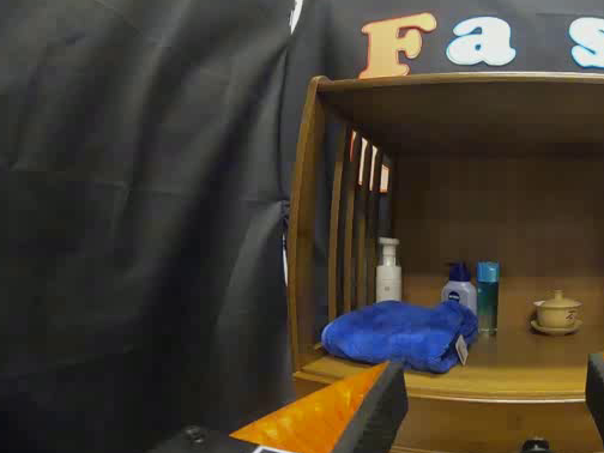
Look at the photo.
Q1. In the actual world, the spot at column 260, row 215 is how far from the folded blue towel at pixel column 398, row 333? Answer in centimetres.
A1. 87.1 cm

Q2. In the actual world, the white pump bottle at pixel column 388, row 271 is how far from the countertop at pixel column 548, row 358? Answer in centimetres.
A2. 31.0 cm

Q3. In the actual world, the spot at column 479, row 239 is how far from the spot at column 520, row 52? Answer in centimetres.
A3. 84.9 cm

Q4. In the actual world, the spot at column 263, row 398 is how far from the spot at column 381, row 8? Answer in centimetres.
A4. 161.5 cm

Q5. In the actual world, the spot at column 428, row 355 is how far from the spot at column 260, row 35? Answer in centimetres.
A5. 131.4 cm

